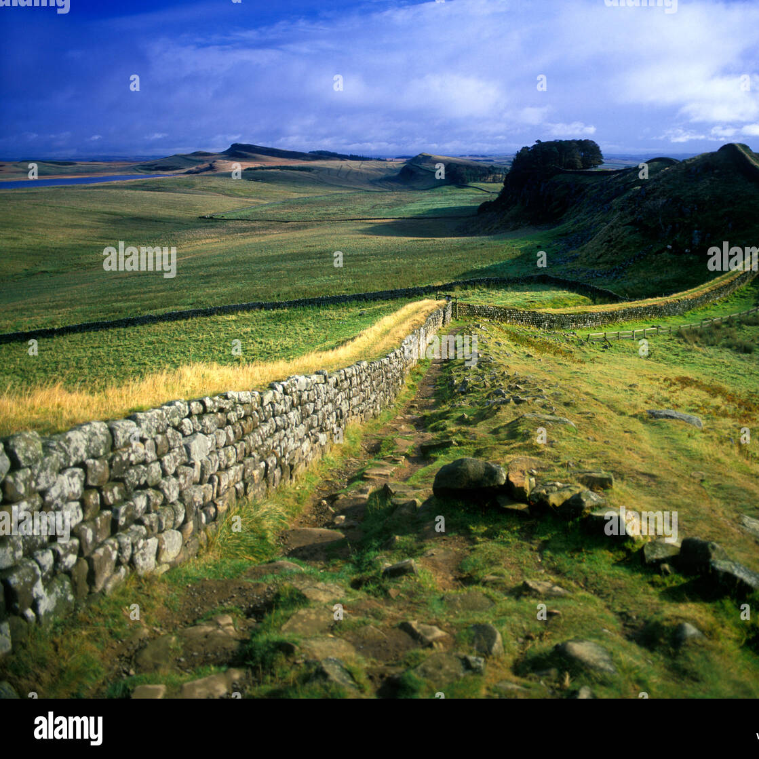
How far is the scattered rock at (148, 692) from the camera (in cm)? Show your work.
Opposite edges: (132, 692), (165, 692)
True size ≈ 30.7 cm
Apparent size = 165 - 132 = 33 px
Focal length ≈ 560 px
Distance = focal length * true size / apparent size = 560 * 30.7 / 33 = 521.0 cm
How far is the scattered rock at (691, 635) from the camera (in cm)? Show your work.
Opposite edges: (672, 641), (702, 632)
True size ≈ 33.7 cm
Apparent size = sqrt((702 - 672)^2 + (641 - 632)^2) = 31 px
Distance = focal length * true size / apparent size = 560 * 33.7 / 31 = 608.8 cm
